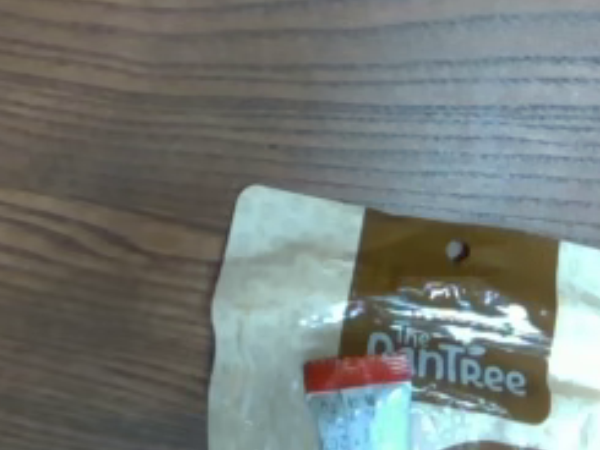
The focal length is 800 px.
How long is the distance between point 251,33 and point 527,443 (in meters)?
0.17

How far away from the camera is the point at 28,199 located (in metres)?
0.28

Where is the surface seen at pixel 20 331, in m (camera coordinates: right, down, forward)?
(-0.098, 0.037, 0.285)

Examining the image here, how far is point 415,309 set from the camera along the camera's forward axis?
0.852 ft

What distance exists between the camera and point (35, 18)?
27.9 centimetres

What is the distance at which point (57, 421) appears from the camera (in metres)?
0.29

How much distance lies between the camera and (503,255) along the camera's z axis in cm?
26.9

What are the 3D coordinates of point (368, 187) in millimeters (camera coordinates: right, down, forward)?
(24, -13, 277)

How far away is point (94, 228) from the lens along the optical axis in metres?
0.28

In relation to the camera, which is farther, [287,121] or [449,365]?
[287,121]

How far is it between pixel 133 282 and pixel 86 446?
0.06 metres

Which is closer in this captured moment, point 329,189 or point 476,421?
point 476,421

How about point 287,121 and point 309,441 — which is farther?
point 287,121

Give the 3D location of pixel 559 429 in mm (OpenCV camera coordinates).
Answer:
(84, 66, 252)

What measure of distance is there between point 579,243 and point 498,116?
0.05 meters

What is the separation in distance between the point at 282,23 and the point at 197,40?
0.099ft

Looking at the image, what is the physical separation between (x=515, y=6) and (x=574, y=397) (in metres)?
0.14

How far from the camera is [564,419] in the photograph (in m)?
0.25

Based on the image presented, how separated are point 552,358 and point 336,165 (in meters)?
0.10

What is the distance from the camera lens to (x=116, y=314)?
0.930 ft

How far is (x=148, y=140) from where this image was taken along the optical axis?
0.28 m
